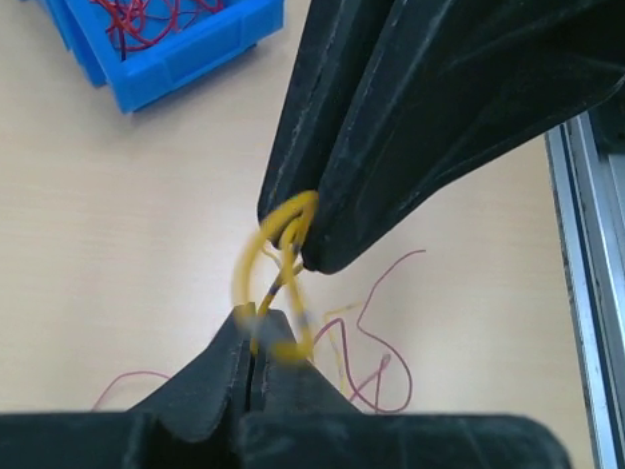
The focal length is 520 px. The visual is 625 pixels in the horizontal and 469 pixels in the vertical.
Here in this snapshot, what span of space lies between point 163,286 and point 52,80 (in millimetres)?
215

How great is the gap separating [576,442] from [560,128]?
0.248 m

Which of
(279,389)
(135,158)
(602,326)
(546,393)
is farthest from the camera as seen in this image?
(135,158)

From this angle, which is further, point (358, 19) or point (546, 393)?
point (546, 393)

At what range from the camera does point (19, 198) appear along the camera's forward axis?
370 mm

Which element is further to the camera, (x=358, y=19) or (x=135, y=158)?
(x=135, y=158)

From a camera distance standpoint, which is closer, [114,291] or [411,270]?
[114,291]

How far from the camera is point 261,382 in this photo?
0.296 ft

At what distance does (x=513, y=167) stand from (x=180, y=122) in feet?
0.852

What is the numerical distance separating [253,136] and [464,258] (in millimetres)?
182

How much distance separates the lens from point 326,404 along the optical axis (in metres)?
0.078

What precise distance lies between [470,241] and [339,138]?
0.296m

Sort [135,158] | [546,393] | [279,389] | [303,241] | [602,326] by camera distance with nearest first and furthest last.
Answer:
[279,389]
[303,241]
[546,393]
[602,326]
[135,158]

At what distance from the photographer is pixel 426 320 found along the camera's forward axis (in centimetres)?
34.6

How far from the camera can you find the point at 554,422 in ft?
1.048

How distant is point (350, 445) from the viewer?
32 millimetres

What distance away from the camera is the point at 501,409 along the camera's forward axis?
1.053 feet

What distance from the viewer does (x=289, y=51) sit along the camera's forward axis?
1.496 feet

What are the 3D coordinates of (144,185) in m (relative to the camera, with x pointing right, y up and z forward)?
(-0.124, 0.036, 0.382)

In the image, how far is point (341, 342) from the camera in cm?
33.4

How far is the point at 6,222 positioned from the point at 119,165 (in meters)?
0.090

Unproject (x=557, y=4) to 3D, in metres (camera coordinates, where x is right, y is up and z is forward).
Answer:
(0.039, 0.036, 0.086)

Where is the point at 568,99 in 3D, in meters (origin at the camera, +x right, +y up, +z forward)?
(0.051, 0.027, 0.107)
